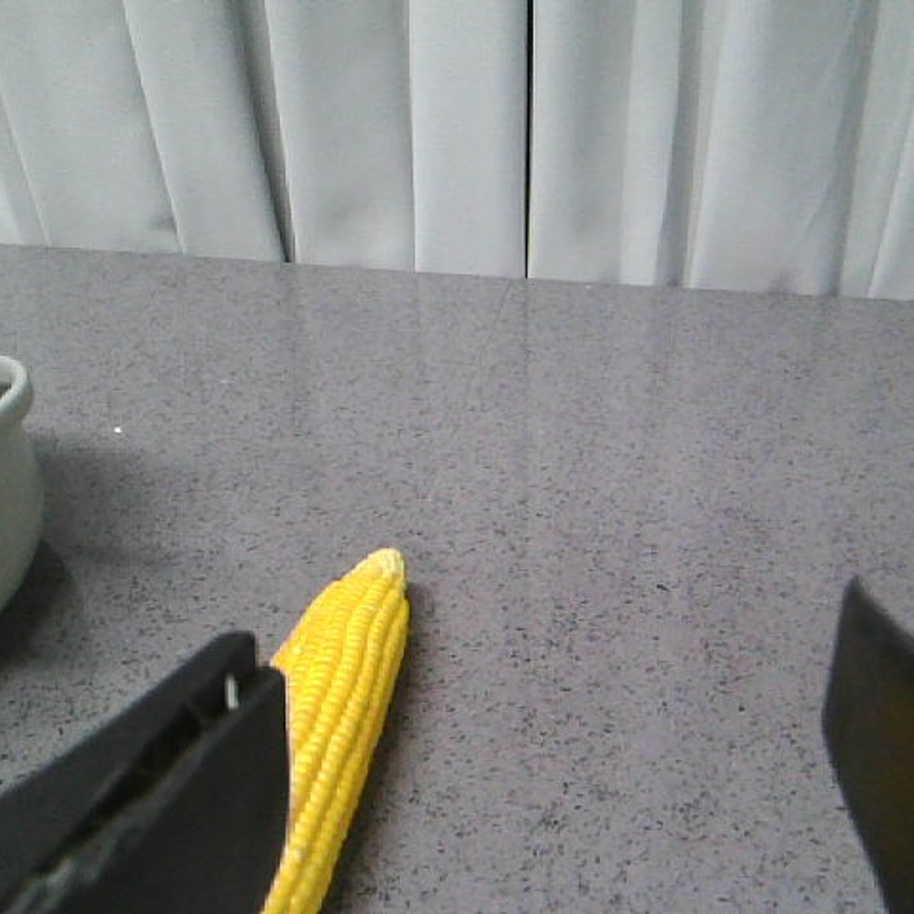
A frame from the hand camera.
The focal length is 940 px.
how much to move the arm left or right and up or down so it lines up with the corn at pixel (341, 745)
Approximately 6.7 cm left and 13.4 cm down.
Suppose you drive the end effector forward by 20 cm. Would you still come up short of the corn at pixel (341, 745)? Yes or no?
no
